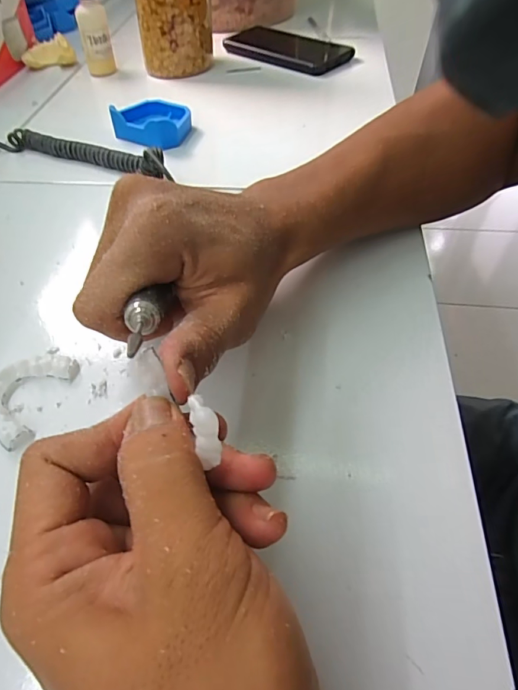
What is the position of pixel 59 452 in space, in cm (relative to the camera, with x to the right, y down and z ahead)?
(-6.8, 3.7, 13.4)

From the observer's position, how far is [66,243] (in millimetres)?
325

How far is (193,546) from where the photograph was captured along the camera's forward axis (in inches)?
4.00

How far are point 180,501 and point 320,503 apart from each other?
0.352 feet

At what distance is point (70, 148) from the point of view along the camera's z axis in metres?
0.410

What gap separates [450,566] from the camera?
18.4 centimetres

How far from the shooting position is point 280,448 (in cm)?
21.5

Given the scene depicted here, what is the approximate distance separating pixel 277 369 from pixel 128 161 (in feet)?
0.860

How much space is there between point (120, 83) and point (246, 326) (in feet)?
1.669

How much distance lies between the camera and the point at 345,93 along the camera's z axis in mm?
527

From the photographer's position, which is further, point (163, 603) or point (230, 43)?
point (230, 43)

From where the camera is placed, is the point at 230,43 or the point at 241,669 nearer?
the point at 241,669

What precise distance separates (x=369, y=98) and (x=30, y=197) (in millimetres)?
384

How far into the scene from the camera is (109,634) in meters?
0.096

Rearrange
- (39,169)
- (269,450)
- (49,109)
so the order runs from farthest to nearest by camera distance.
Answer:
1. (49,109)
2. (39,169)
3. (269,450)

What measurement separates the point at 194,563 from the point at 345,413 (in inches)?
5.83

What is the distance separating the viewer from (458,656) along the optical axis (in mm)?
164

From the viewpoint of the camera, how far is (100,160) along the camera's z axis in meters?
0.399

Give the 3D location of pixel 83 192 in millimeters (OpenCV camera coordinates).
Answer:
(-160, -135, 379)

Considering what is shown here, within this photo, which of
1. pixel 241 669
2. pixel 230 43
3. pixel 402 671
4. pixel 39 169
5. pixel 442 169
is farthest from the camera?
pixel 230 43

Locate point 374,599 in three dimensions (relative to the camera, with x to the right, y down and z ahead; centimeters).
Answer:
(4.6, 10.5, 17.4)

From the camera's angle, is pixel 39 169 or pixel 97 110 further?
pixel 97 110

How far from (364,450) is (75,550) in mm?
148
